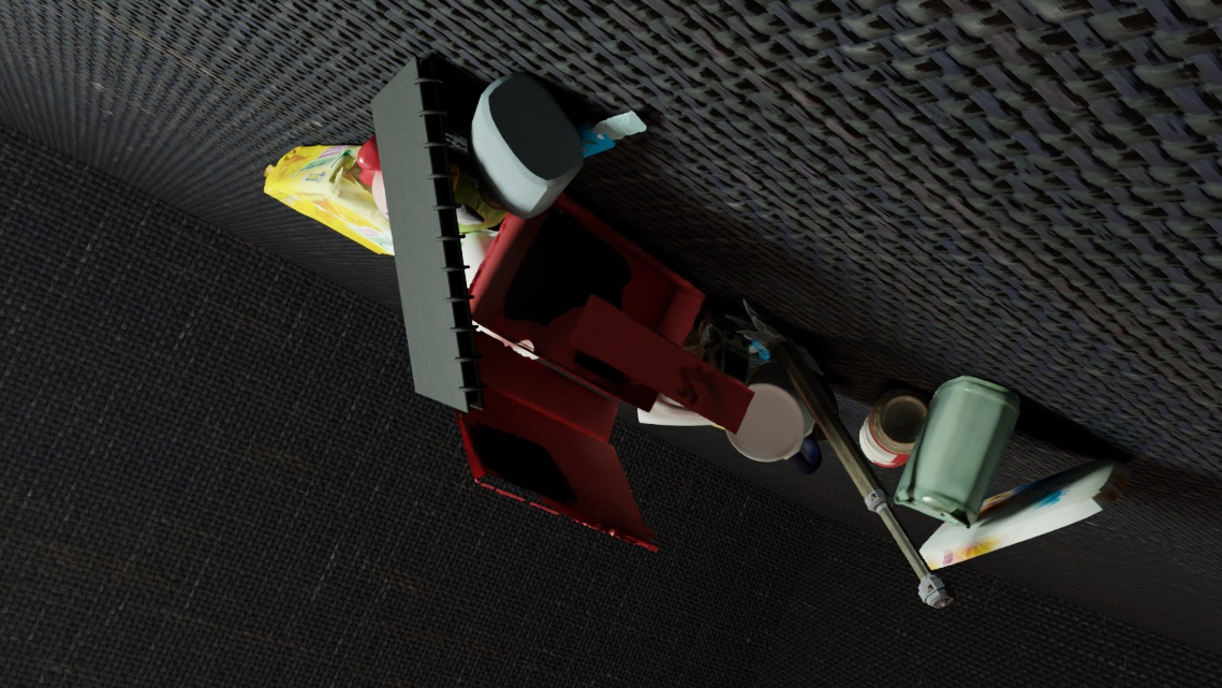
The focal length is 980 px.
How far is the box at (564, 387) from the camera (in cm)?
85.2
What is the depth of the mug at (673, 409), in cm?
97.8
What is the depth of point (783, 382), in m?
1.056
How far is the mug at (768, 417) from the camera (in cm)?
97.9
